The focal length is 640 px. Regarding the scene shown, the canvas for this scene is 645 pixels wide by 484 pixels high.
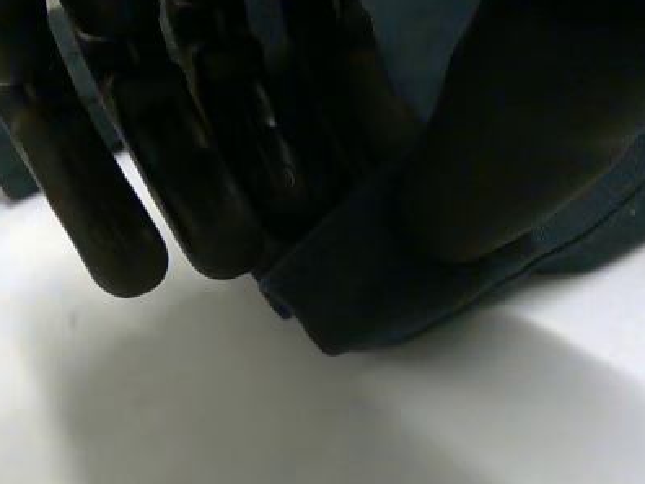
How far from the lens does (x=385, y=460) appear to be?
0.115 m

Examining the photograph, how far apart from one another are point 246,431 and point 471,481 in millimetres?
45

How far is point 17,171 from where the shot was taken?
25.2 centimetres

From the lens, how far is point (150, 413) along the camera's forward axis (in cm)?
13.7

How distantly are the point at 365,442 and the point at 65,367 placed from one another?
8.3 centimetres

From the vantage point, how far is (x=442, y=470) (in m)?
0.111

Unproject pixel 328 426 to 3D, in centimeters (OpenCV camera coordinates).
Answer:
(0.1, 3.6, 12.4)

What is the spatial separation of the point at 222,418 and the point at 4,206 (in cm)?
17.4

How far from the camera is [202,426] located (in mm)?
131

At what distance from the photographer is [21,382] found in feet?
0.517

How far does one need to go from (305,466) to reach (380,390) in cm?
2.2

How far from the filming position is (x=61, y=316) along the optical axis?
0.583 ft

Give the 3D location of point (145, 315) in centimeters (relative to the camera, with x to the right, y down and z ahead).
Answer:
(-4.7, 1.9, 16.7)

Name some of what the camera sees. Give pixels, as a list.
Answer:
- shorts [427,271]

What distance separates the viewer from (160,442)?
5.11 inches
